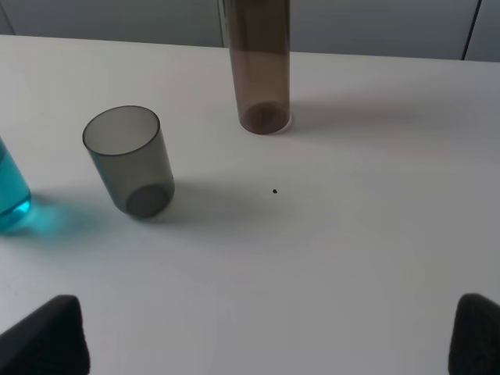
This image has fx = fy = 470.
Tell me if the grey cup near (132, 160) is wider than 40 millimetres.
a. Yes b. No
a
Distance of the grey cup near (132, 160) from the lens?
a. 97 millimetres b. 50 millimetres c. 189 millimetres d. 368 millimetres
d
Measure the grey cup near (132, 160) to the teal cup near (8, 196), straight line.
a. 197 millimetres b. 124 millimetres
b
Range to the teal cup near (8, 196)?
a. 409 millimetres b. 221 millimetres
a
